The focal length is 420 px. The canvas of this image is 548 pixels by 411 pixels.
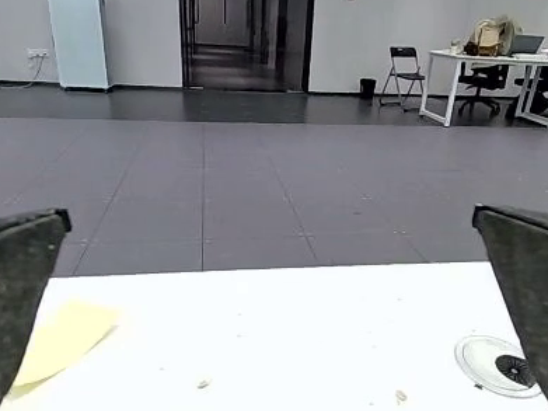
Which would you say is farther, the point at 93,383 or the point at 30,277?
the point at 93,383

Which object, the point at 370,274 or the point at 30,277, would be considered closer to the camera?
the point at 30,277

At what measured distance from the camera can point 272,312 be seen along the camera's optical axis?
350 mm

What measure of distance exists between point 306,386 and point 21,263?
0.238m

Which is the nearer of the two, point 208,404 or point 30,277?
point 30,277

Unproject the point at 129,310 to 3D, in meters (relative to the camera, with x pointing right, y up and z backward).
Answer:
(-0.116, -0.084, -0.348)

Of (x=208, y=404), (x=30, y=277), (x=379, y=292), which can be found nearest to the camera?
(x=30, y=277)

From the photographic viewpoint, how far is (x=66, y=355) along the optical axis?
30.2 cm

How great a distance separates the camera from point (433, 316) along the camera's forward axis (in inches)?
13.74

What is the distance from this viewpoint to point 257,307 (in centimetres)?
35.4

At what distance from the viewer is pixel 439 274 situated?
1.334 feet

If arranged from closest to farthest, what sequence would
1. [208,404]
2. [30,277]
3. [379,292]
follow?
[30,277] → [208,404] → [379,292]

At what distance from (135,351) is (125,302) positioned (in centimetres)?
6.0

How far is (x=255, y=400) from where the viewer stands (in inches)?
10.67

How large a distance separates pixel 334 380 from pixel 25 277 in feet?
0.802

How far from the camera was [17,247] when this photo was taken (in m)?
0.081

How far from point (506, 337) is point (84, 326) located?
1.074ft

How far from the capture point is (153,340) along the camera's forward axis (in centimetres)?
31.9

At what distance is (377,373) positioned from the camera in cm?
29.2

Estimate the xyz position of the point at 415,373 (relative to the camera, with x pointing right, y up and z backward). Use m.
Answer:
(0.099, -0.117, -0.293)

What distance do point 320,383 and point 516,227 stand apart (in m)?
0.235

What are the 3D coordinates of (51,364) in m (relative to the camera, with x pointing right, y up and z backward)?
(-0.150, -0.107, -0.296)

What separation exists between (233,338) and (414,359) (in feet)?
0.441
